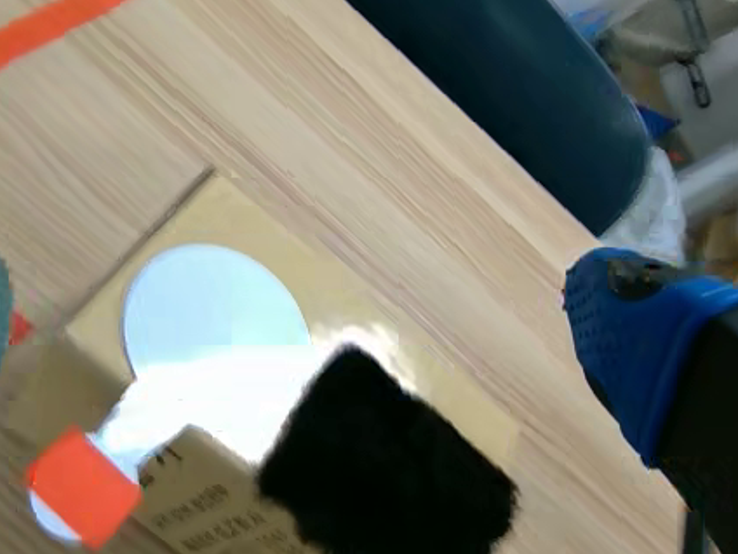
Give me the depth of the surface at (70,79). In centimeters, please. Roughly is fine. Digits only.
37
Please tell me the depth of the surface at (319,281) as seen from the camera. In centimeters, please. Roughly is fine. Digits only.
27
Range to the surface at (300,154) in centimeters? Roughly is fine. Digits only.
45
